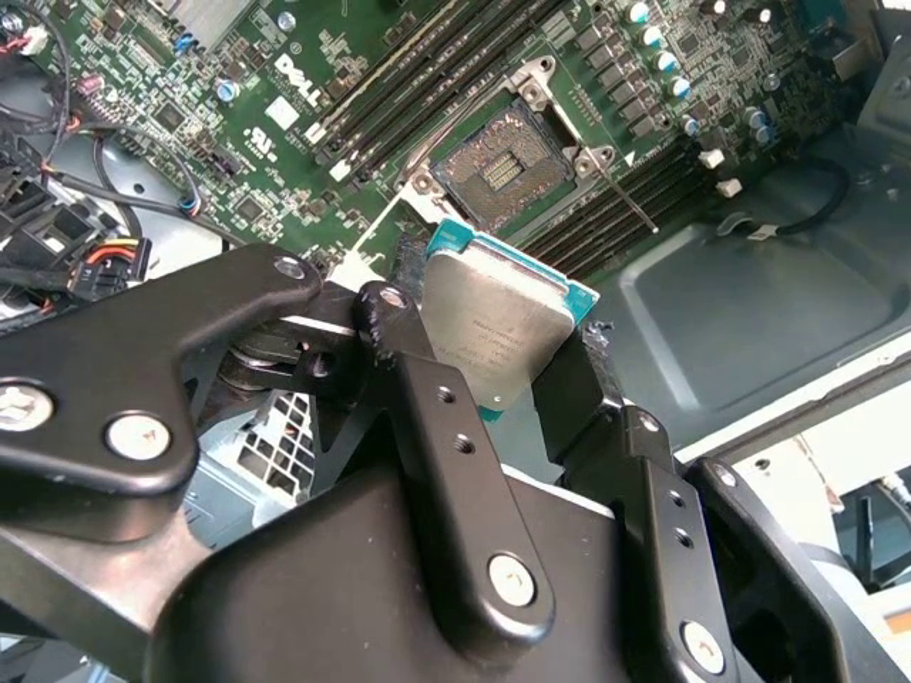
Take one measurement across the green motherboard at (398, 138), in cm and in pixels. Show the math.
Physical size ≈ 33.4 cm
Opposite edges: (161, 138), (803, 138)
Apparent size = 803 − 161 = 642 px
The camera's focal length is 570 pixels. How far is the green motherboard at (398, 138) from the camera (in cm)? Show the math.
Depth = focal length × physical size / apparent size = 570 × 33.4 / 642 = 29.7 cm
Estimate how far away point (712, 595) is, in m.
0.08
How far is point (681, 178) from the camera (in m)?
0.30
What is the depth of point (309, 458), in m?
0.37
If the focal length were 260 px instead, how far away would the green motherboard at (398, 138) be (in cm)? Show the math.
Depth = focal length × physical size / apparent size = 260 × 33.4 / 642 = 13.5 cm
